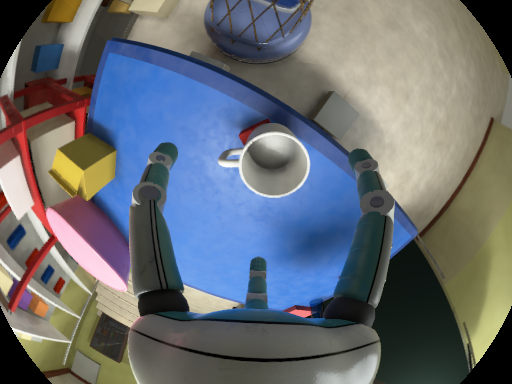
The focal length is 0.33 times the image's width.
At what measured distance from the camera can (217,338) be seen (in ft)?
0.069

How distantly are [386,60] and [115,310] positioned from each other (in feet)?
17.193

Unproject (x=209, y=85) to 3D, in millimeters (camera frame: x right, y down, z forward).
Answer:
(-88, -201, 266)

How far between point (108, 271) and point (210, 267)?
42.7 cm

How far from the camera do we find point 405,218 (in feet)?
1.377

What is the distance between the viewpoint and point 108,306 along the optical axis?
194.1 centimetres

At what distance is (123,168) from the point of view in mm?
365

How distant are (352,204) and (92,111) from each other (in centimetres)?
76.4

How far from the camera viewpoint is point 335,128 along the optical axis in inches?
35.11

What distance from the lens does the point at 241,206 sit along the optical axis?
412mm

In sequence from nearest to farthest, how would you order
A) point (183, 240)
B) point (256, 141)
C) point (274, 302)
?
1. point (256, 141)
2. point (183, 240)
3. point (274, 302)

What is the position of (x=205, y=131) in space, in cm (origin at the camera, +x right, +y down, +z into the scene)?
(-10.2, -12.2, 31.6)

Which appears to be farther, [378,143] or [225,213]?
[378,143]

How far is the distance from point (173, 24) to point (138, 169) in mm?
1079

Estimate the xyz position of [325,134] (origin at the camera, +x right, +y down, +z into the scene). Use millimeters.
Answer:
(149, -123, 327)

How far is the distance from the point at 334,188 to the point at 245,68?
34.52 inches

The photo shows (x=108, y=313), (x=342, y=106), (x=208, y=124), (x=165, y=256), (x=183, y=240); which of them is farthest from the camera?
(x=108, y=313)

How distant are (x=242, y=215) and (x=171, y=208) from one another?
0.660ft

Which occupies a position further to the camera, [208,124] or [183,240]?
[183,240]

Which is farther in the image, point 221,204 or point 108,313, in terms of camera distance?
point 108,313

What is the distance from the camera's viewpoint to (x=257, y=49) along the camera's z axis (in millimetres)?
600

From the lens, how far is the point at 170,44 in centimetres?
69.2

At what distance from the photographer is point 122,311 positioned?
2080mm
